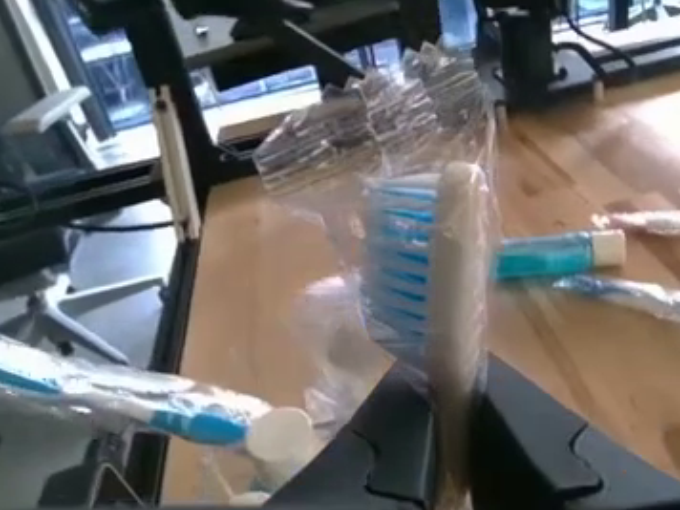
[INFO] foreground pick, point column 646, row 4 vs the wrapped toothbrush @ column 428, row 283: the wrapped toothbrush @ column 428, row 283
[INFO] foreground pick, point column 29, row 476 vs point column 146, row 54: point column 146, row 54
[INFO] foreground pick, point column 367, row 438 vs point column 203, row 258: point column 367, row 438
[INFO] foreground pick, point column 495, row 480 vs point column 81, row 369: point column 495, row 480
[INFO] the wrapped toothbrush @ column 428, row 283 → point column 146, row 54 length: 569 millimeters
